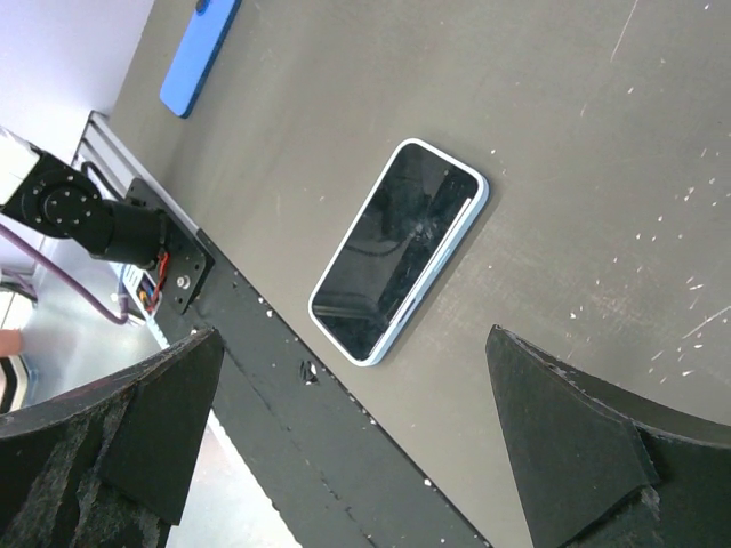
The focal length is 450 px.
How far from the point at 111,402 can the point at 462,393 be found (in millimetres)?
223

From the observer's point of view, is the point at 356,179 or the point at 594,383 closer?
the point at 594,383

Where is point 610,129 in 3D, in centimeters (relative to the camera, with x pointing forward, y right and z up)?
(24.2, 13.4, 8.1)

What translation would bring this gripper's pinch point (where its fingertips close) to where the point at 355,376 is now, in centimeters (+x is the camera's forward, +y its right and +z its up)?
(17.4, -0.3, -5.1)

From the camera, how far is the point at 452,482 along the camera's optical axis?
27.2cm

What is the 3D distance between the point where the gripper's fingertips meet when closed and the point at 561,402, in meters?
0.071

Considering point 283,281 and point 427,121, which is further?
point 283,281

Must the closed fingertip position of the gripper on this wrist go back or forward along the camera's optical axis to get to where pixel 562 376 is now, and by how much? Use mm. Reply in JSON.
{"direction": "back", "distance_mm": 47}

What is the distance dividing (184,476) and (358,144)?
281mm

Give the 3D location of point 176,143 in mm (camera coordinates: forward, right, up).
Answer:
(511, -217, 155)

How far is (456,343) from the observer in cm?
28.1

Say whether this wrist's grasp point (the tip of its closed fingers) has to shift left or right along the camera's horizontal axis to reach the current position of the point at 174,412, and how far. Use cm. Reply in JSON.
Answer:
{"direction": "left", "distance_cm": 4.4}

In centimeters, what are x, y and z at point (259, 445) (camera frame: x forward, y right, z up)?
(36.7, -8.7, -13.8)

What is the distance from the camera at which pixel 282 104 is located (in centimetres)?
40.6

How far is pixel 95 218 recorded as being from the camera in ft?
1.339

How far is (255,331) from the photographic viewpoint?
39.0 centimetres

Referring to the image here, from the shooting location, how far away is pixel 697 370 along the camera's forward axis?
20.8 centimetres

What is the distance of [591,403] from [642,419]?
1.0cm

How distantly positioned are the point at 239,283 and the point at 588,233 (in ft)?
0.964

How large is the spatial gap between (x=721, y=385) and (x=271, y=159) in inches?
14.13

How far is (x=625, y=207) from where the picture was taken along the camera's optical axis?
234mm

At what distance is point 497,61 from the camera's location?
28.7cm

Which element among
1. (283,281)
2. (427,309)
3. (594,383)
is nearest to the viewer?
(594,383)

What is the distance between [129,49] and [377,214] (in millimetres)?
552

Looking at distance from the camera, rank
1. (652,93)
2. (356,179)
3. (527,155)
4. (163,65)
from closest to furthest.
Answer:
(652,93) → (527,155) → (356,179) → (163,65)

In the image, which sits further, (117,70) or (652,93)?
(117,70)

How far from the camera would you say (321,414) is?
0.335 meters
